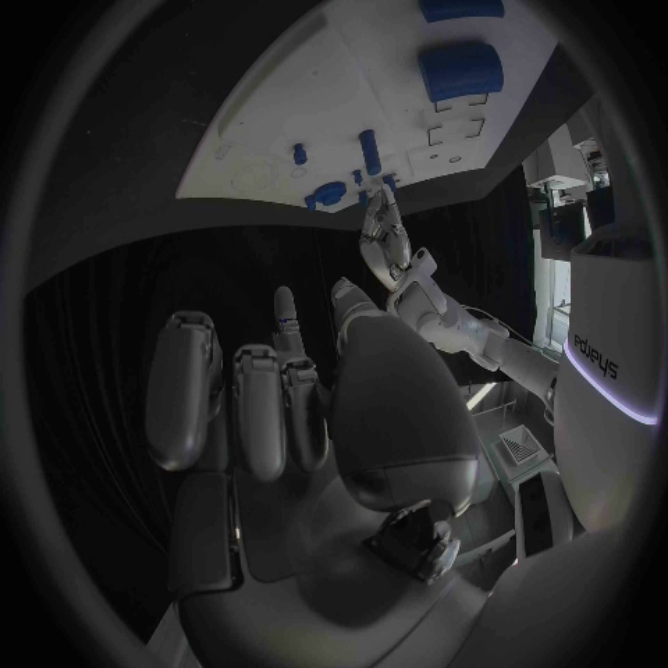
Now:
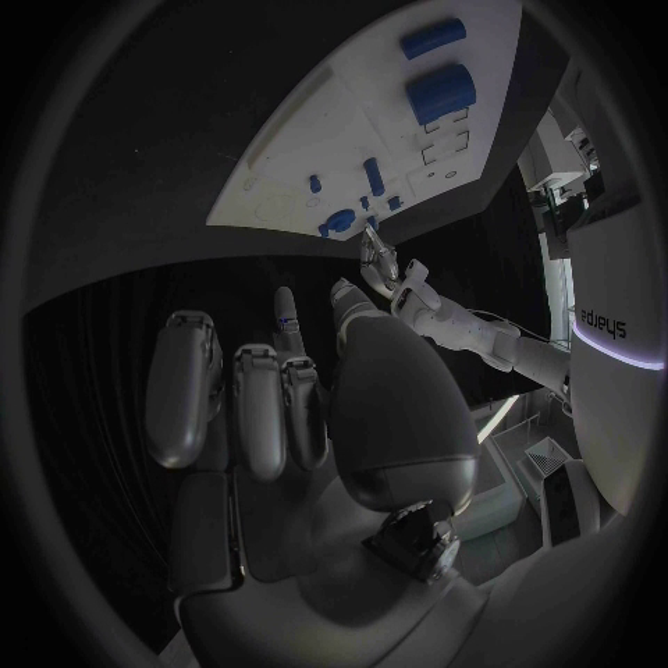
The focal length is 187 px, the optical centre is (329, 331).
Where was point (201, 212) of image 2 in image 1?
[169, 185]
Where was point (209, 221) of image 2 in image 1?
[179, 194]
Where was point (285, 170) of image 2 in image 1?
[264, 137]
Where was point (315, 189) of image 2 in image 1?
[299, 161]
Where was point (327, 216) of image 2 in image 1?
[315, 187]
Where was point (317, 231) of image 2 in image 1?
[304, 202]
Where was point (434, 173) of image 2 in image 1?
[438, 155]
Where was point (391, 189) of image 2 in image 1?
[388, 166]
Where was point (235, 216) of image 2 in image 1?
[209, 187]
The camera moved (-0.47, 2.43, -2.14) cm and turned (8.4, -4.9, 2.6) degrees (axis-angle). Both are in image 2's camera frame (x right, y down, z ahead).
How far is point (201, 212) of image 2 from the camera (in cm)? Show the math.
Match in image 1: (169, 185)
Lens distortion: too large to triangulate
Depth by eye ~ 19.4 cm
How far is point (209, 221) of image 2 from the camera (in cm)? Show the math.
Match in image 1: (179, 194)
Lens distortion: too large to triangulate
Depth by eye ~ 21.3 cm
